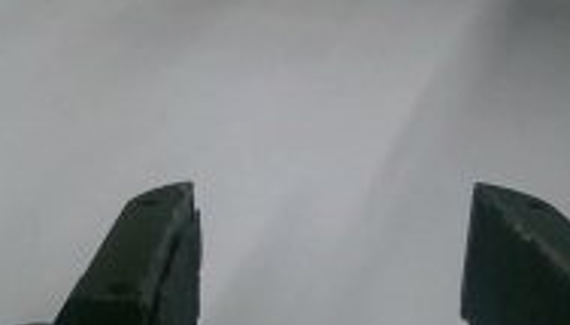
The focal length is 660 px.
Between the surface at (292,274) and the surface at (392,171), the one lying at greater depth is the surface at (392,171).
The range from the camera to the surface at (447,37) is 28.8 centimetres.
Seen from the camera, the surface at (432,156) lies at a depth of 24.3 centimetres.
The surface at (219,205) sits 21.2 centimetres from the camera.
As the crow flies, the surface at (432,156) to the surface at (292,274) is 7.6 centimetres.
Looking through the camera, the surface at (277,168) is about 22.6 centimetres away.
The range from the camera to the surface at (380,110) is 25.3 centimetres.
